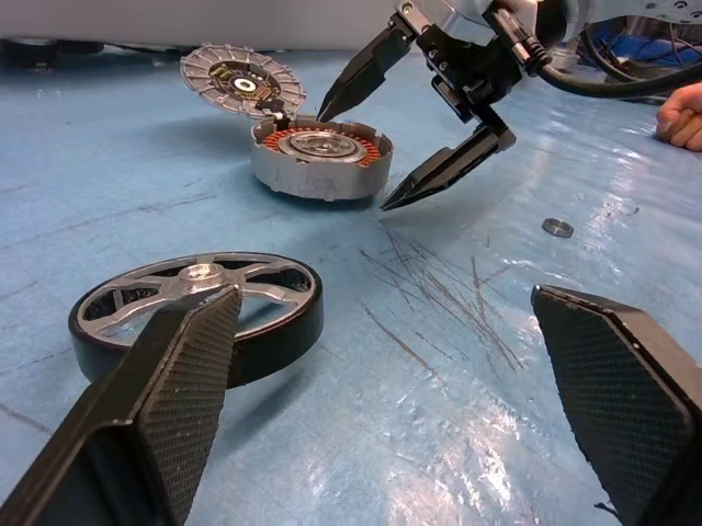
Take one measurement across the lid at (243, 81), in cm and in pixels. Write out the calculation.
True size ≈ 9.3 cm
Endpoints: (181, 63), (304, 99)
Apparent size = √((304 - 181)² + (99 - 63)²) = 128 px
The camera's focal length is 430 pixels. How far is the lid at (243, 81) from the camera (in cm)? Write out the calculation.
Depth = focal length × true size / apparent size = 430 × 9.3 / 128 = 31.2 cm
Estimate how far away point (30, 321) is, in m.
0.167
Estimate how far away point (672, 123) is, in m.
0.540
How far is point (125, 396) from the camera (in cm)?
6.2
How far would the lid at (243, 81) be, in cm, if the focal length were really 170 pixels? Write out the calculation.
Depth = focal length × true size / apparent size = 170 × 9.3 / 128 = 12.4 cm
